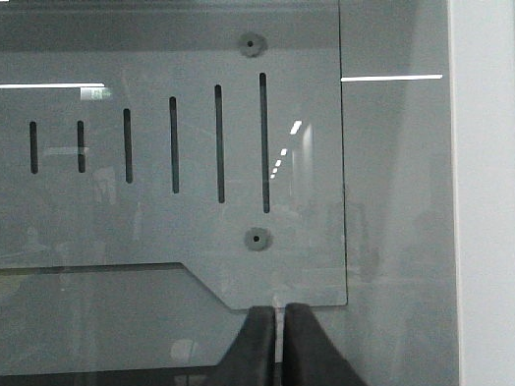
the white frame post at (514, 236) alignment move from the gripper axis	right 159mm; down 55mm
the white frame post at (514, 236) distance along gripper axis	196mm
